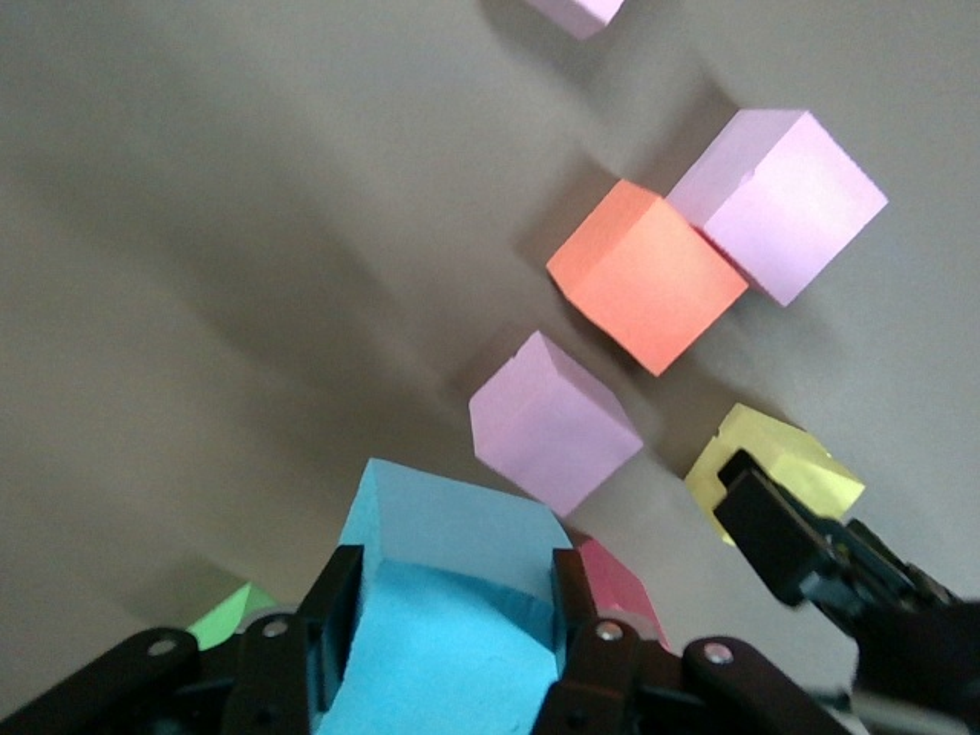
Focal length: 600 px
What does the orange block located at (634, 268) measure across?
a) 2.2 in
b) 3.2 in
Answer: b) 3.2 in
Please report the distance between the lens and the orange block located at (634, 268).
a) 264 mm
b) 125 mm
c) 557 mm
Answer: a) 264 mm
